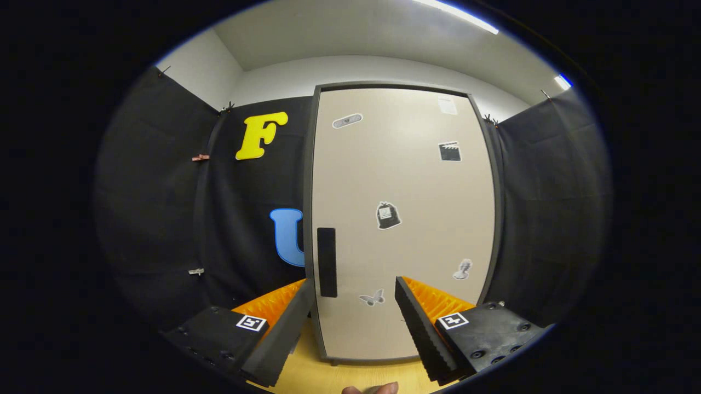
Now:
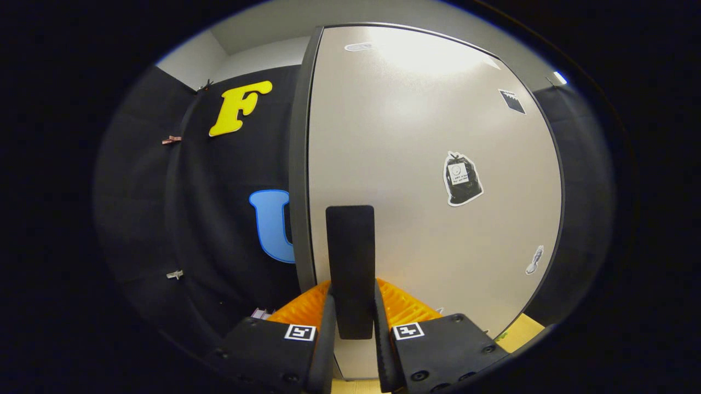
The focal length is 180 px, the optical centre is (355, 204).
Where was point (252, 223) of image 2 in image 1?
[271, 234]
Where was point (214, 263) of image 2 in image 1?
[234, 264]
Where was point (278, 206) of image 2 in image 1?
[293, 222]
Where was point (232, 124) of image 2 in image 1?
[255, 151]
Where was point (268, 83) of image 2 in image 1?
[284, 114]
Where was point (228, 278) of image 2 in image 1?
[245, 277]
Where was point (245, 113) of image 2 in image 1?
[266, 141]
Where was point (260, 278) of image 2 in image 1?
[273, 278]
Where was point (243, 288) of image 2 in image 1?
[257, 286]
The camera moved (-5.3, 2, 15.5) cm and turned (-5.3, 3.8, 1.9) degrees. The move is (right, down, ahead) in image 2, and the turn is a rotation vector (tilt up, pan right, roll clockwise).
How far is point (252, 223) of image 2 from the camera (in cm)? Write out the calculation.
Match in image 1: (271, 234)
Lens distortion: too large to triangulate
Depth by eye ~ 57.5 cm
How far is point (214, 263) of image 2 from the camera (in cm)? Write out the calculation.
Match in image 1: (234, 264)
Lens distortion: too large to triangulate
Depth by eye ~ 54.1 cm
